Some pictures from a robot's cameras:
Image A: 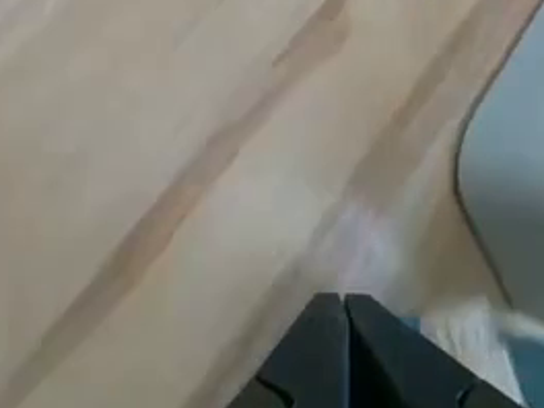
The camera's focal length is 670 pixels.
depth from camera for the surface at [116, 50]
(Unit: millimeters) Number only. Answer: 139
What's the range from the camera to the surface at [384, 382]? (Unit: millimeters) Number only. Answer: 77
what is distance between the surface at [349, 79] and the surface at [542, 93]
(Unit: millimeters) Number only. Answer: 81
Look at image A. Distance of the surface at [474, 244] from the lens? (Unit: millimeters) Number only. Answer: 263
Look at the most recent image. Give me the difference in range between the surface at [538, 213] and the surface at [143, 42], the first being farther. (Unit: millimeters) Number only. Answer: 79
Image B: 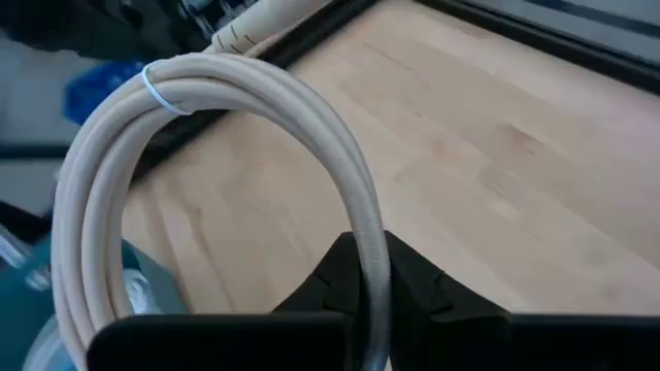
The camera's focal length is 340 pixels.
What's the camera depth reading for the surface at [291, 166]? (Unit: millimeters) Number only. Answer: 462
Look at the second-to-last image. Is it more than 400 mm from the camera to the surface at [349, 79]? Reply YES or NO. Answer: NO
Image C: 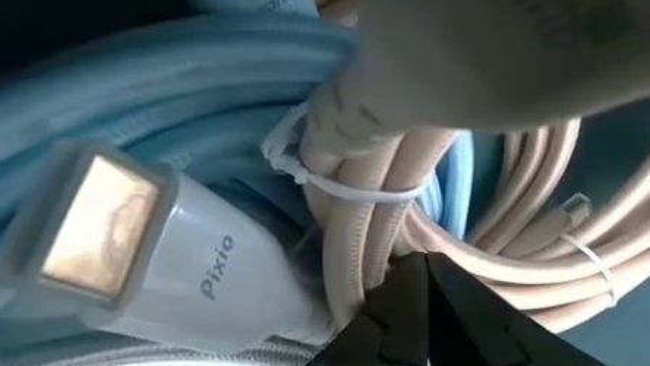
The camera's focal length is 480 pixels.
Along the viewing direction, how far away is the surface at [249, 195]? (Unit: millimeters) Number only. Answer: 112
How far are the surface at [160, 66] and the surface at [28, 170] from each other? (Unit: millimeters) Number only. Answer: 29
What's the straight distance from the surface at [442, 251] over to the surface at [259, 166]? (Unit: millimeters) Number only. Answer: 50
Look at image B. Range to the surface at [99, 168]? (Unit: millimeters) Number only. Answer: 101
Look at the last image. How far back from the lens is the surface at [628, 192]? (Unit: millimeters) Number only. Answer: 131
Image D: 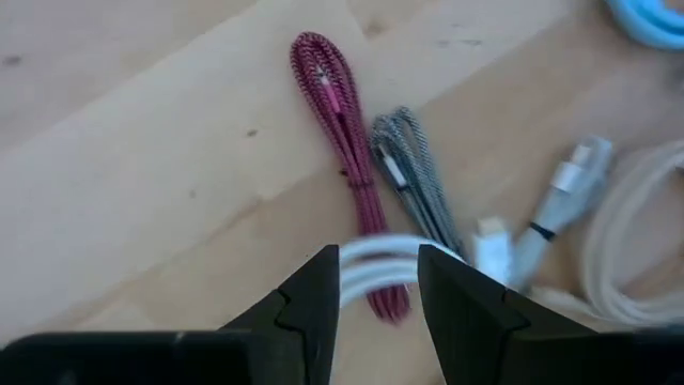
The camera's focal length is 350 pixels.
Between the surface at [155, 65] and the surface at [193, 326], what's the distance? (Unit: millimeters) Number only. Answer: 146
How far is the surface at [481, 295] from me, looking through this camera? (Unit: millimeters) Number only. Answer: 71
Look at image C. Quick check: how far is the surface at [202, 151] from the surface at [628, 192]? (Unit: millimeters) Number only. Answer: 119
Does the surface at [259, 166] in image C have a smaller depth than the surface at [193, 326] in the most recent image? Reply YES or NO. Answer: YES
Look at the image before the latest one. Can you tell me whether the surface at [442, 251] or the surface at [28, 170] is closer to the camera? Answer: surface at [28, 170]
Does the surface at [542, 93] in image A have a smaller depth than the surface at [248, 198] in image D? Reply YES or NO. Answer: NO
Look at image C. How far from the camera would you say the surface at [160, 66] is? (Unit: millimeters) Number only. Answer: 90
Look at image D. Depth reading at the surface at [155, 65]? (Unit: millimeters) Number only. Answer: 178
